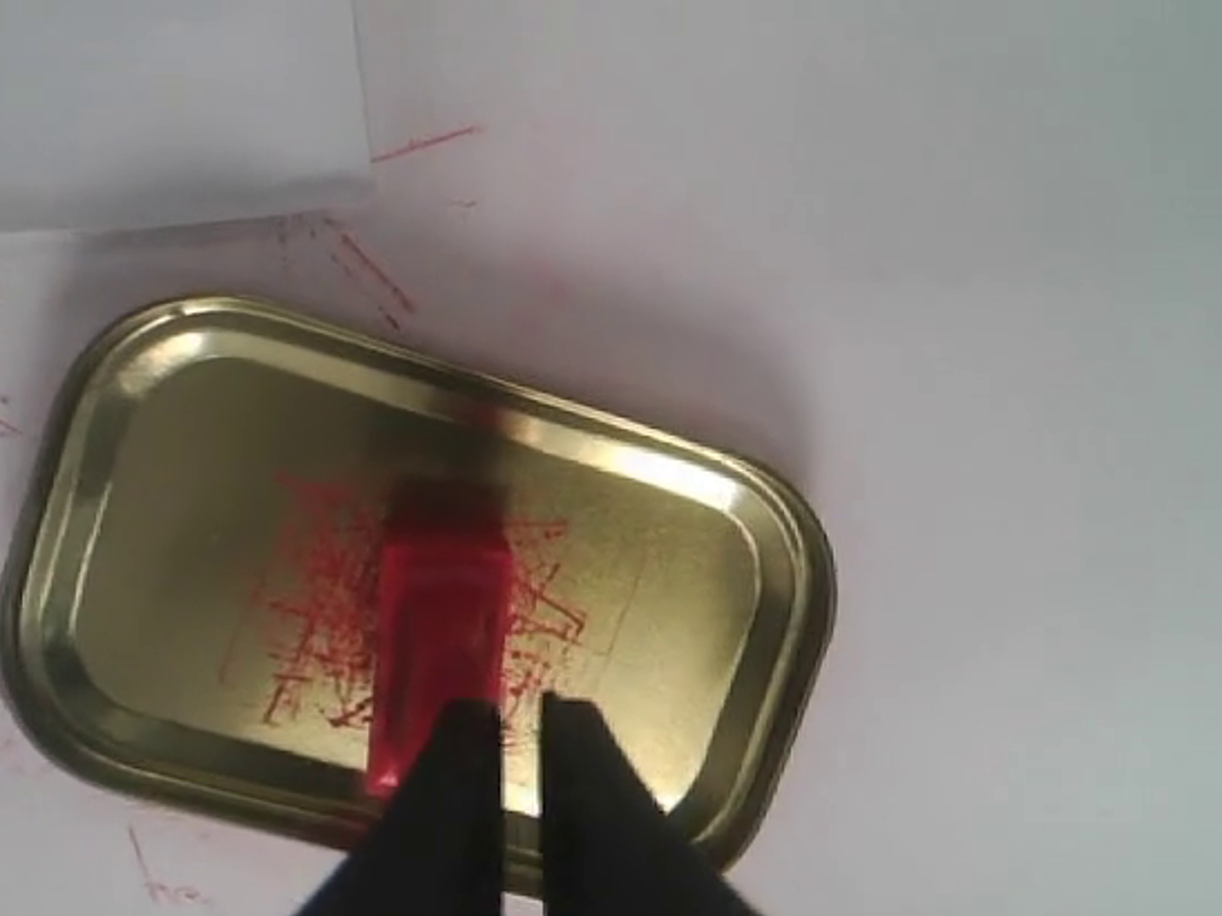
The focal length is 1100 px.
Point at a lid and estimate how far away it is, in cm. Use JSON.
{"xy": [45, 561], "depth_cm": 17.8}
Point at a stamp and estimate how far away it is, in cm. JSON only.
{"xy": [443, 590], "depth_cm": 17.1}
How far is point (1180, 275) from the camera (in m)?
0.194
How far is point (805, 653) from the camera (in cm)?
19.5
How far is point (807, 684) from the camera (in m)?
0.194
